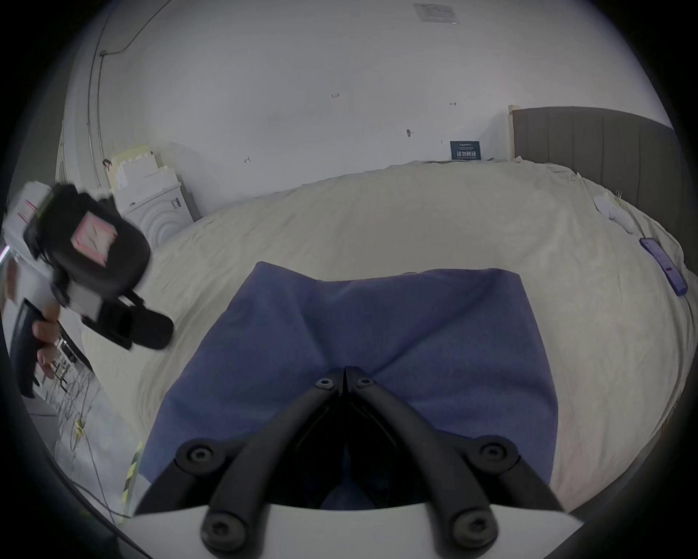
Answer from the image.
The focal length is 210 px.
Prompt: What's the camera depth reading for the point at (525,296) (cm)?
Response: 13.5

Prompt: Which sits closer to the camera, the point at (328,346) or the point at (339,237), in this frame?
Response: point at (328,346)

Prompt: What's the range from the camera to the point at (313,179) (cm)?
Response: 110.9

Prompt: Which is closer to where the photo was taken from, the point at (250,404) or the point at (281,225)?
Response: point at (250,404)

